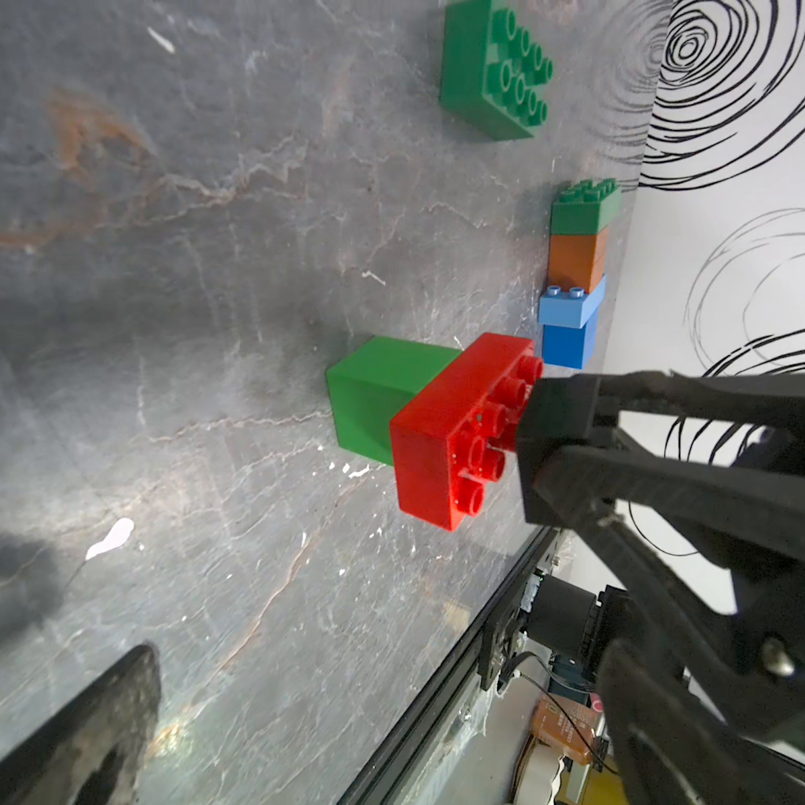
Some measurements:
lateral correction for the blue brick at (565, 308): right
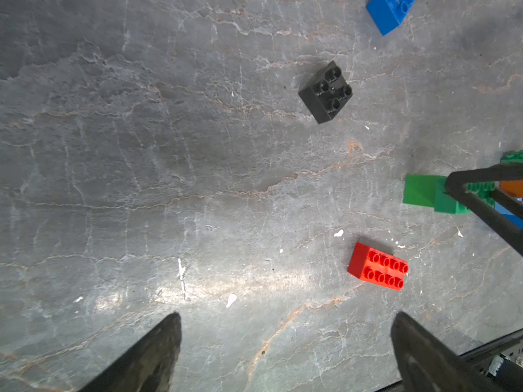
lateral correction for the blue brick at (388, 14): right
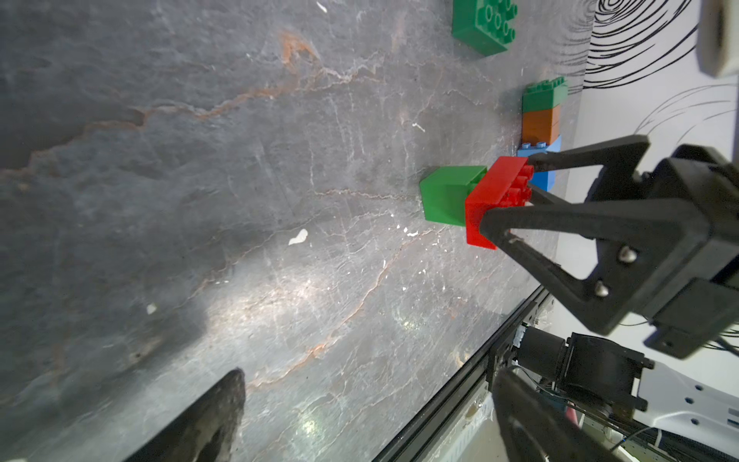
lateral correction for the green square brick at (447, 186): right
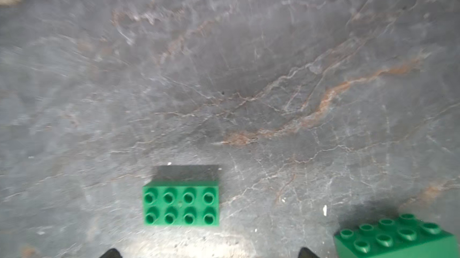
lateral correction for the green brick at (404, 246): right
